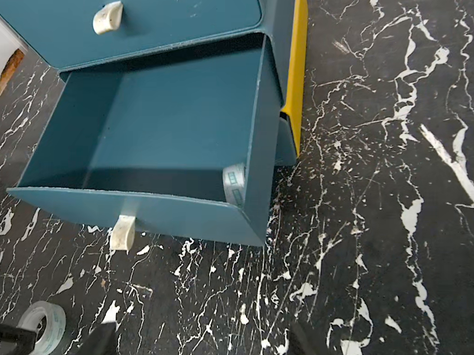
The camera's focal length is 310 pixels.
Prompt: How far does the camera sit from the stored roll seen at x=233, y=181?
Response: It's 187 millimeters away.

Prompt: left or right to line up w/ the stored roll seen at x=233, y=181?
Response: Hmm, right.

